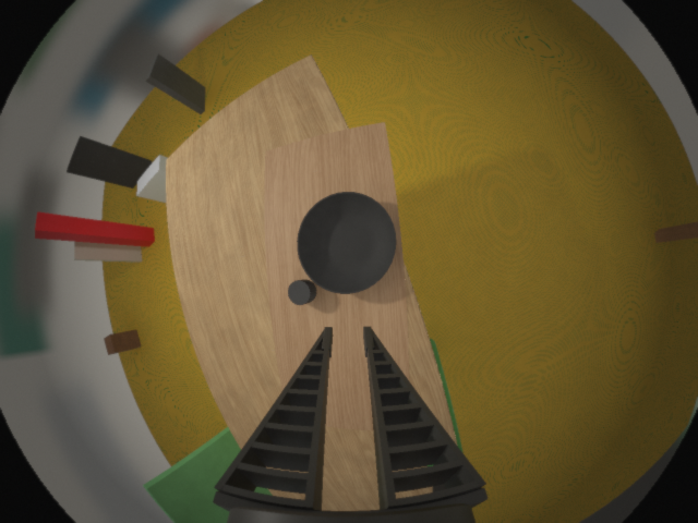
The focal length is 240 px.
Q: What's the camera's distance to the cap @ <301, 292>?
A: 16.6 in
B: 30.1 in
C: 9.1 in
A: A
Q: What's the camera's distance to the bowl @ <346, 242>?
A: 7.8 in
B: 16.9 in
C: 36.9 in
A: B
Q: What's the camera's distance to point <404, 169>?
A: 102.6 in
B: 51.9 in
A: B
